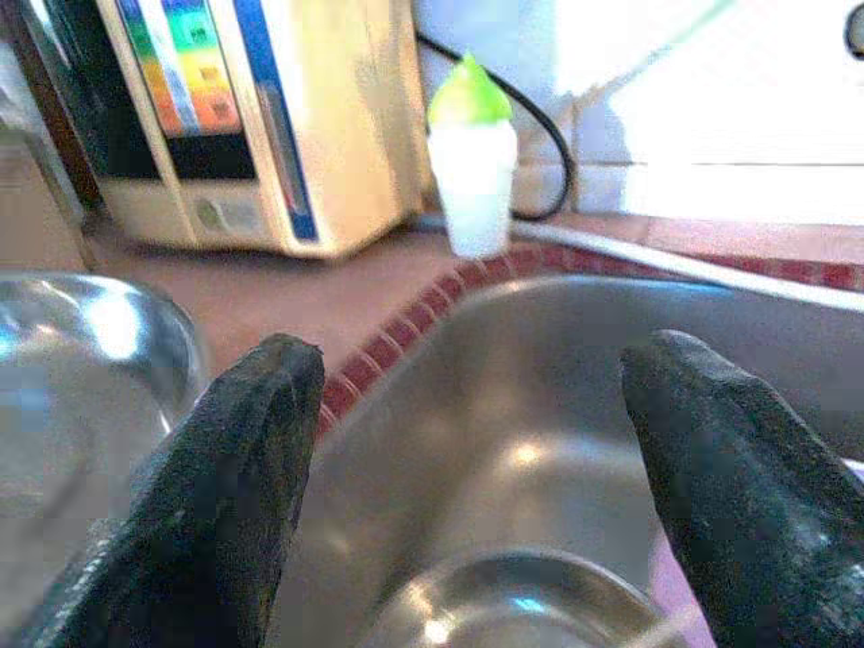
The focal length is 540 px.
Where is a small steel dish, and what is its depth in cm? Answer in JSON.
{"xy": [527, 597], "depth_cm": 27.8}
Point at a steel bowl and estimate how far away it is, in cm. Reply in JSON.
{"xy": [103, 370], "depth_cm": 22.1}
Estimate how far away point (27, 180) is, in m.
0.327
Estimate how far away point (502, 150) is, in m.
0.315
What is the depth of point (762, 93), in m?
0.323
